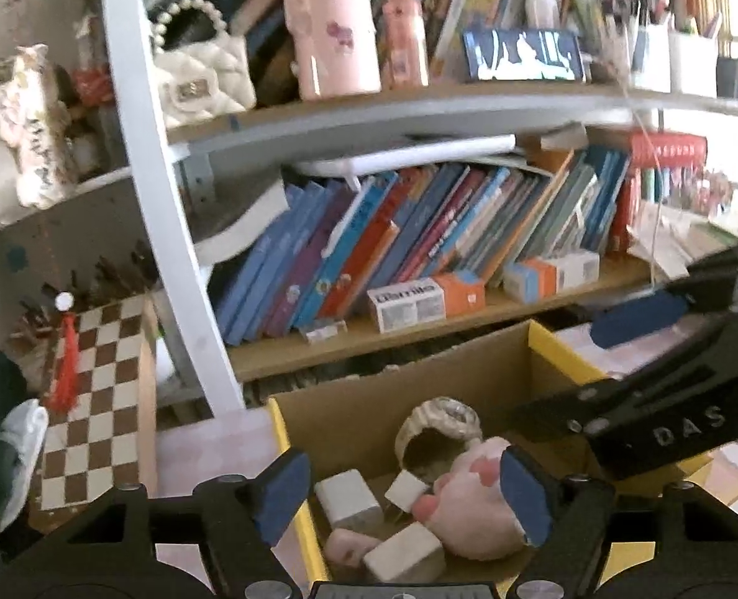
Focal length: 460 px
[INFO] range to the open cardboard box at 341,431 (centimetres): 37.6
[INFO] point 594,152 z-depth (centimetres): 66.0
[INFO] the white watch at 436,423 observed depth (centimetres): 35.7
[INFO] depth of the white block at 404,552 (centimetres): 28.4
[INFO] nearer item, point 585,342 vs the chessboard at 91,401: chessboard at 91,401
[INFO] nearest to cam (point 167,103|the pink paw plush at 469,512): pink paw plush at 469,512
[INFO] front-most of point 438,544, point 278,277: point 438,544
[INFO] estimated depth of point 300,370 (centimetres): 62.2
